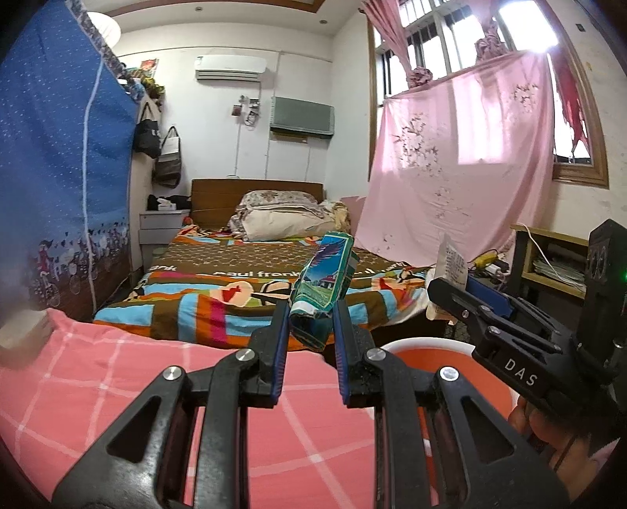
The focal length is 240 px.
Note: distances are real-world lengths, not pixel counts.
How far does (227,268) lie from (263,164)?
1.684 meters

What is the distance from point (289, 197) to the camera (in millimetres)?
2127

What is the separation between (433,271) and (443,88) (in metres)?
1.147

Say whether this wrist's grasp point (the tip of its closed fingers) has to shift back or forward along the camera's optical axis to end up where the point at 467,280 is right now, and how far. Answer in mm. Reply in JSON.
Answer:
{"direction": "forward", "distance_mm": 40}

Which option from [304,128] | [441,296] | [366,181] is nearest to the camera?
[441,296]

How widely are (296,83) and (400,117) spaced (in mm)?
1572

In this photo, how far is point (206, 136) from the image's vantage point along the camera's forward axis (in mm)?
2187

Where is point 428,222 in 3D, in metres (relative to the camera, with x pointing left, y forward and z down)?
(-0.697, 1.283, -0.158)

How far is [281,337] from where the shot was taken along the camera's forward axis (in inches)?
3.49

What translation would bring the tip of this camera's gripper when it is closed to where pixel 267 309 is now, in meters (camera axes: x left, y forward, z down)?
(0.110, 0.481, 0.121)

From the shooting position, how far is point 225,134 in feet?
7.372

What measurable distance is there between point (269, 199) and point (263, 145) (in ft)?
2.544

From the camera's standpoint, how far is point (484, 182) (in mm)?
908

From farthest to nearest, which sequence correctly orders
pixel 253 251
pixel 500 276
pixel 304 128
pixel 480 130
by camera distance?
pixel 304 128 > pixel 253 251 > pixel 480 130 > pixel 500 276

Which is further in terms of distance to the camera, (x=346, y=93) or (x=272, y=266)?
(x=346, y=93)

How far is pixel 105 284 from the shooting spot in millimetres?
982

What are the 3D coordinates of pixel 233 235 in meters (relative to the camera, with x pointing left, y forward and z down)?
(0.646, 1.991, -0.118)

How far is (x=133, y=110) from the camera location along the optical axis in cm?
116.5

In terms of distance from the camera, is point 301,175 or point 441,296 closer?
point 441,296

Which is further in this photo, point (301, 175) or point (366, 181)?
point (301, 175)

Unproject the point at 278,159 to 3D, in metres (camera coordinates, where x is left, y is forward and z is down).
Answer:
(0.337, 2.490, -0.984)

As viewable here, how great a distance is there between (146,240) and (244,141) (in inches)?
56.03

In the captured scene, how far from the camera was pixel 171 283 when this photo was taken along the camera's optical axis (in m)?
0.756

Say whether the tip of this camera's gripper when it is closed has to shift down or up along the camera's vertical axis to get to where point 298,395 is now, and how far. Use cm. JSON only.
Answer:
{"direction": "down", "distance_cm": 13.0}

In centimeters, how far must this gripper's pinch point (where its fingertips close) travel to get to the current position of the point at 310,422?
15.2

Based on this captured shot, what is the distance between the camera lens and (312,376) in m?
0.284

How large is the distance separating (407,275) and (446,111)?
100.6 centimetres
